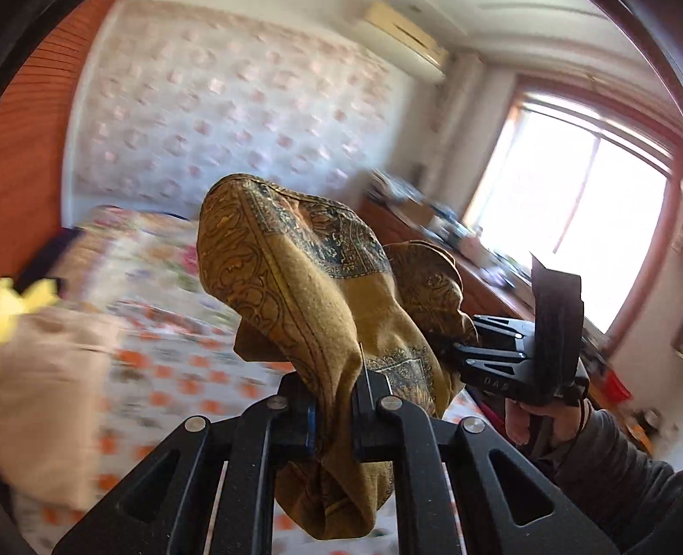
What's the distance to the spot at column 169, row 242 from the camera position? approx. 91.4cm
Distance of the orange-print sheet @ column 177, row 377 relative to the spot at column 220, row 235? approx. 25.3cm
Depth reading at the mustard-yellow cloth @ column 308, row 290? approx. 9.2cm
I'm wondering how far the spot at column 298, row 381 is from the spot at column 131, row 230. approx. 115.0cm
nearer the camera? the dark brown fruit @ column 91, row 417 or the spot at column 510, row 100 dark brown fruit not visible
